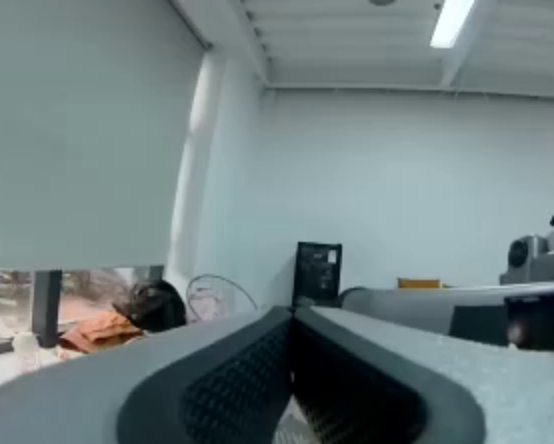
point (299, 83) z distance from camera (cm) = 315
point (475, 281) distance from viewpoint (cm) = 260
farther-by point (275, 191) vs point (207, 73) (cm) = 85
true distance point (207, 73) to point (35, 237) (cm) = 185
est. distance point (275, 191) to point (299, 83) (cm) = 127
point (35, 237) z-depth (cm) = 115
